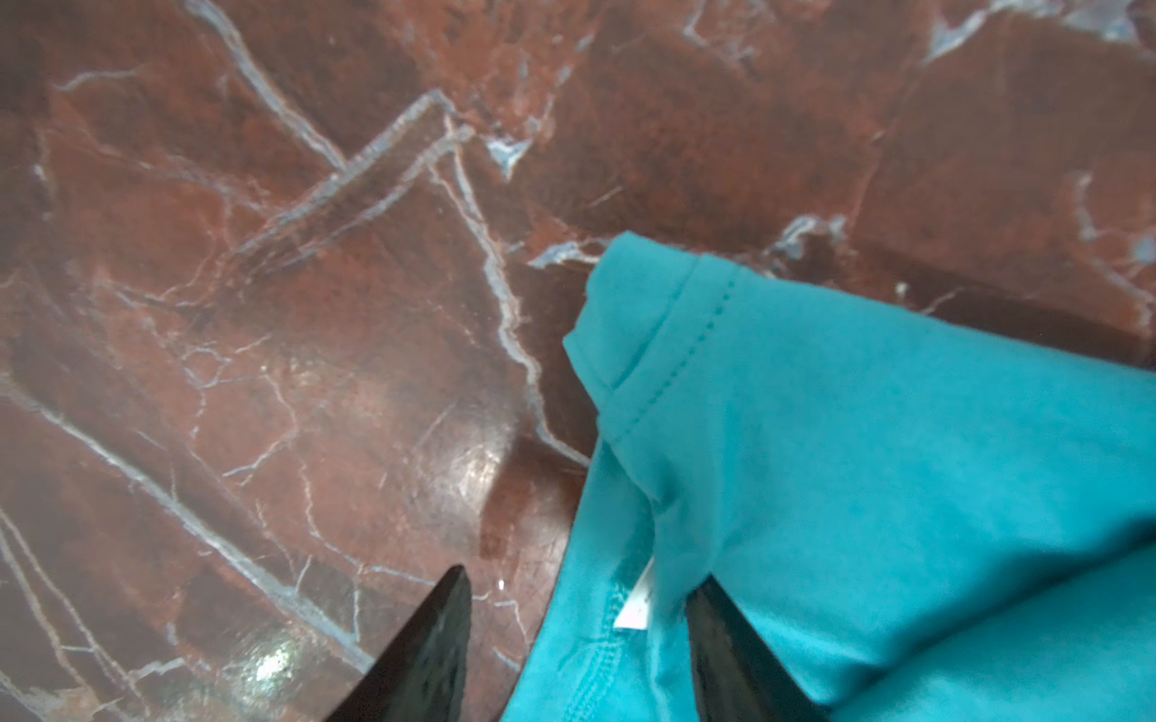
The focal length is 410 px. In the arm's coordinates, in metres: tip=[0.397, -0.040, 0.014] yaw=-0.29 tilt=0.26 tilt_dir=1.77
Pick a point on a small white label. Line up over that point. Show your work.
Small white label: at (636, 603)
Where the gripper would land: (574, 579)
Offset right in the picture ≈ 0.015 m
Offset up in the picture ≈ -0.004 m
Picture right, in the arm's axes = (cos(yaw), sin(yaw)) = (cos(-0.29), sin(-0.29)) = (0.958, -0.286)
Picture up, in the arm's axes = (-sin(yaw), cos(yaw)) = (0.286, 0.958)
Move = offset right × picture right + offset up × picture up = 0.015 × (0.958, -0.286) + (-0.004) × (0.286, 0.958) = (0.013, -0.008) m
New position = tip + move = (0.397, -0.040) + (0.013, -0.008) = (0.410, -0.048) m
Distance to move = √(0.013² + (-0.008)²) = 0.015 m
Already lined up (within 0.02 m)? 0.015 < 0.02, so yes
